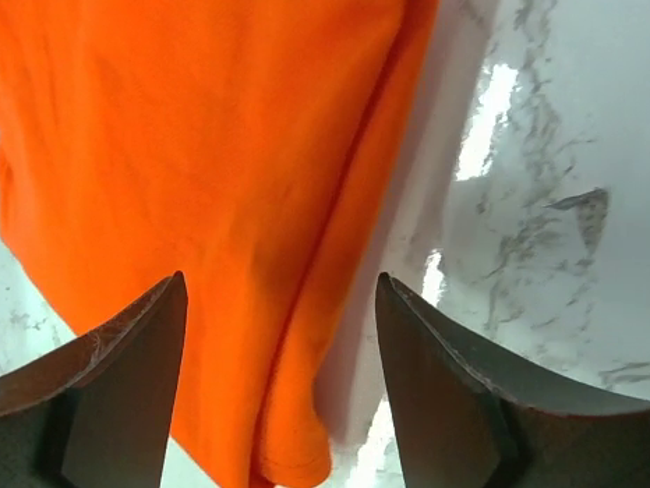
What's the distance from my viewpoint to the point at column 590, row 460 (centimetres)?
=> 5.2
For the log: distance between the point at column 624, row 243 and the point at column 282, row 253 (centimetres)?
=> 8.5
camera to the point at column 177, row 260 distance pls
(Unit: centimetres)
=> 19.0
How far is the point at column 250, row 70 from me, looking through this camera (centimetres)?
=> 15.2
I'm trying to figure out if the point at column 11, row 42 or the point at column 360, row 195 is closer to the camera. Which?
=> point at column 360, row 195
